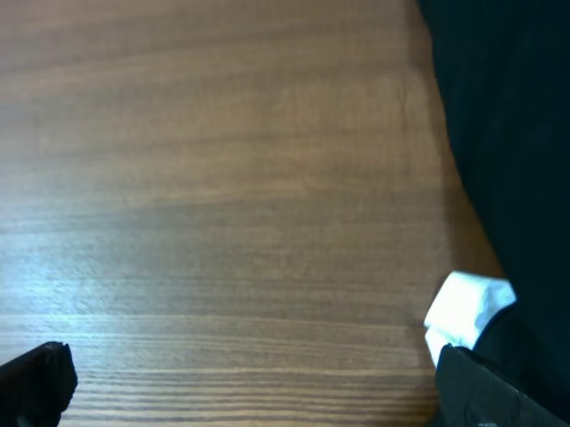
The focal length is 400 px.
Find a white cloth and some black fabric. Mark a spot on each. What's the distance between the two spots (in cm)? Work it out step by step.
White cloth: at (474, 297), depth ≈ 24.2 cm
Black fabric: at (542, 61), depth ≈ 26.3 cm
Gap across the image ≈ 16.4 cm
Depth gap = 26.3 - 24.2 = 2.1 cm
Distance = sqrt(gap across the image^2 + depth gap^2) = sqrt(16.4^2 + 2.1^2) = 16.5 cm
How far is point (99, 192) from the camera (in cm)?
31.9
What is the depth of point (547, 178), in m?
0.237
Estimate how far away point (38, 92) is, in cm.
36.9
